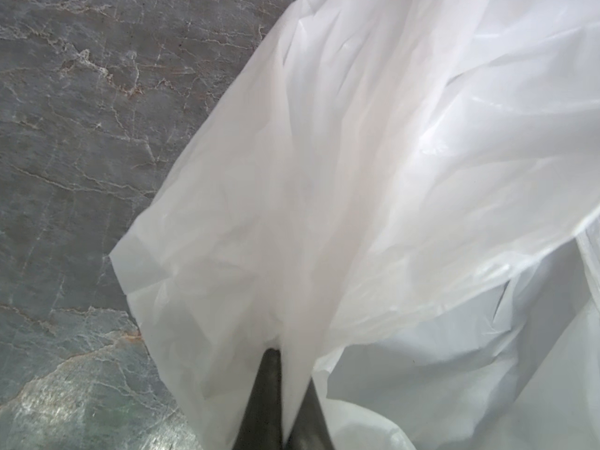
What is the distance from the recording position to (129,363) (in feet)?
0.534

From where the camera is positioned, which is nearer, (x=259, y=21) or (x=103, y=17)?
(x=103, y=17)

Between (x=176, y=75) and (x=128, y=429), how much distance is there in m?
0.184

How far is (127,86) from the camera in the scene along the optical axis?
17.5cm

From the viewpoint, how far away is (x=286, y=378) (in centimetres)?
7.9

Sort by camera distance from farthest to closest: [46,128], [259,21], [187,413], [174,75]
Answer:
[259,21], [174,75], [46,128], [187,413]

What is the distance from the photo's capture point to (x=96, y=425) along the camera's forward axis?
0.156 meters

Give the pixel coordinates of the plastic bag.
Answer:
(467, 120)

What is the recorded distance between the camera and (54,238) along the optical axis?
0.510 ft

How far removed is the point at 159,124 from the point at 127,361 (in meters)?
0.123

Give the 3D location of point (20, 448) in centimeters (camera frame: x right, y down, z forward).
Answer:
(-12.7, 9.4, 14.4)

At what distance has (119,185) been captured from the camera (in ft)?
0.552

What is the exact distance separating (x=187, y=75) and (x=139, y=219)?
0.090 metres

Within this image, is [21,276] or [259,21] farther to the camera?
[259,21]

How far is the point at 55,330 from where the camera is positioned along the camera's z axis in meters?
0.153

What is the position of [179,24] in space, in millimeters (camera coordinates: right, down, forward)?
(-79, -122, 189)

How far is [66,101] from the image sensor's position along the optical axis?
163mm

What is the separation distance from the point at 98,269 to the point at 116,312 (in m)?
0.023
